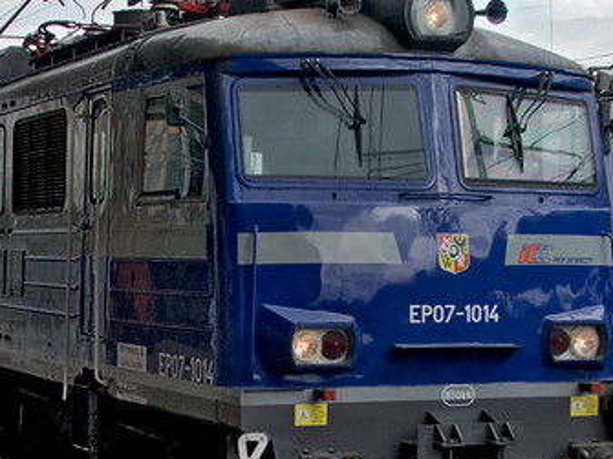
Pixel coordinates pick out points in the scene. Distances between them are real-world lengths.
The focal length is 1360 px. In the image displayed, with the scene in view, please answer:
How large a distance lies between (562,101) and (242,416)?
272 centimetres

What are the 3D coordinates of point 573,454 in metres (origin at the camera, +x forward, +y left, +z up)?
(7.38, -1.41, -1.20)

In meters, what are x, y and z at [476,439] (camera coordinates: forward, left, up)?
(7.08, -0.87, -1.08)

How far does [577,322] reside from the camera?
7526mm

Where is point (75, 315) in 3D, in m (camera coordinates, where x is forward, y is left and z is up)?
(8.68, 1.49, -0.55)

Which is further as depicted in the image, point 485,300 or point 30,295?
point 30,295

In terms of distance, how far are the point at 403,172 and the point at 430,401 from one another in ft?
3.91

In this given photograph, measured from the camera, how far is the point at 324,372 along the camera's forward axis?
22.1ft

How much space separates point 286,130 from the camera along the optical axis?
7062mm

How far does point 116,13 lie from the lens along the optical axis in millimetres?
8658

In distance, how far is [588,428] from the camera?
752cm

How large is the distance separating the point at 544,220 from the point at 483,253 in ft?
1.52

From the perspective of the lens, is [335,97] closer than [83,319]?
Yes

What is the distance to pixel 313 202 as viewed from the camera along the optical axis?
694cm

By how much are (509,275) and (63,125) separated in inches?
128

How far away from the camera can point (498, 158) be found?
7.53 m

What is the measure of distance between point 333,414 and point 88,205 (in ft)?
8.13

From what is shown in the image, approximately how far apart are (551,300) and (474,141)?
3.13 feet

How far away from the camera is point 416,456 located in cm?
696

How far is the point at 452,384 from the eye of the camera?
281 inches
